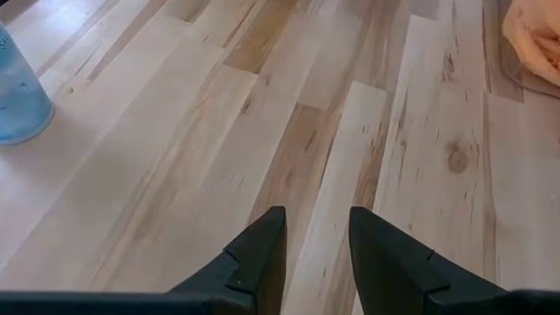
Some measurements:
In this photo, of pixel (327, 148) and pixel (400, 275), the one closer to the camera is pixel (400, 275).
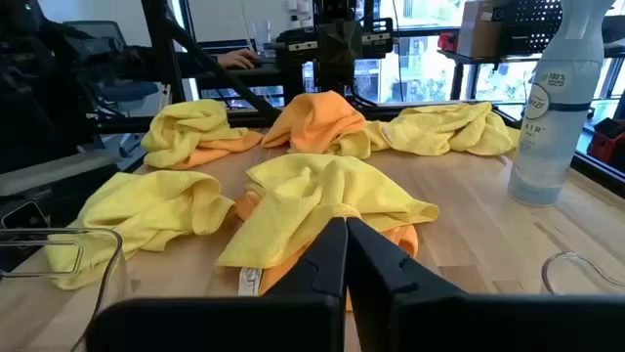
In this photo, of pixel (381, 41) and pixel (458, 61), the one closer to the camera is pixel (381, 41).
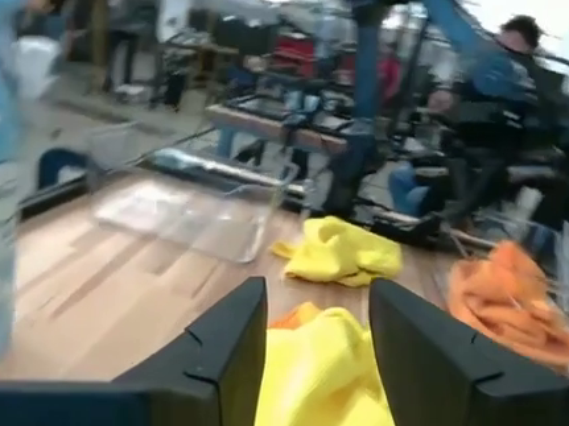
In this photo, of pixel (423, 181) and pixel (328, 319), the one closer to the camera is pixel (328, 319).
